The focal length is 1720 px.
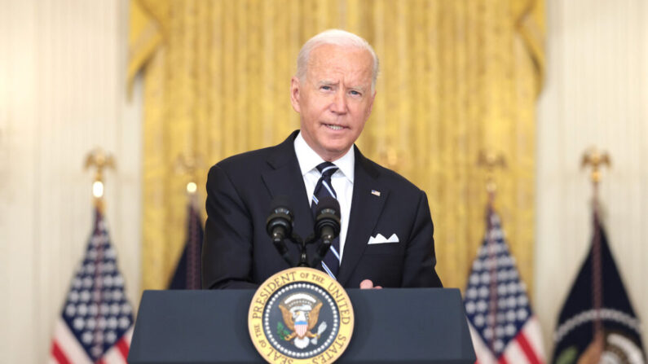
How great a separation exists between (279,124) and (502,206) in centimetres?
232

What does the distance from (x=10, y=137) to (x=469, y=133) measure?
4.46 meters

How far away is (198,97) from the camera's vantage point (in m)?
16.8

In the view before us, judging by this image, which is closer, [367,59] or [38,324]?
[367,59]

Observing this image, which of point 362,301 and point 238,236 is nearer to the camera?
point 362,301

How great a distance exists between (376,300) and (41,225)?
40.6ft

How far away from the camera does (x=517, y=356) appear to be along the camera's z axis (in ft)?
50.7

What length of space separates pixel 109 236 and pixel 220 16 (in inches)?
104

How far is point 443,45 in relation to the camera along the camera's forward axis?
17.1 m

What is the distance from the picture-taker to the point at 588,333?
51.3 feet

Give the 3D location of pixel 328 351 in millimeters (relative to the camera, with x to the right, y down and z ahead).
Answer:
(11, 389, 3953)

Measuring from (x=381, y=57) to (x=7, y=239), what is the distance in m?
4.03

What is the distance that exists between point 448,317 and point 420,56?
13037mm

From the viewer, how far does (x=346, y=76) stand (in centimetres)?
552

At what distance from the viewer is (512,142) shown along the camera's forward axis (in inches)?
659

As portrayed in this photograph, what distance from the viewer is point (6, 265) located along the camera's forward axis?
1603 cm

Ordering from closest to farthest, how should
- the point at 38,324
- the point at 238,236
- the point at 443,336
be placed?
1. the point at 443,336
2. the point at 238,236
3. the point at 38,324

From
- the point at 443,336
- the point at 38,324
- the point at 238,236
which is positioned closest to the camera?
the point at 443,336

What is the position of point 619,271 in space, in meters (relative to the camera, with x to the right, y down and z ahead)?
(2.73, 0.83, 15.88)

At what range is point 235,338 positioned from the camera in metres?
4.06

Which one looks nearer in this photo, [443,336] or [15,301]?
[443,336]

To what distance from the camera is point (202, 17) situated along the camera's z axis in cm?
1691

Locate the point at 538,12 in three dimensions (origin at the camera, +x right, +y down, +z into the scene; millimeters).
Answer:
(2082, -1646, 16719)
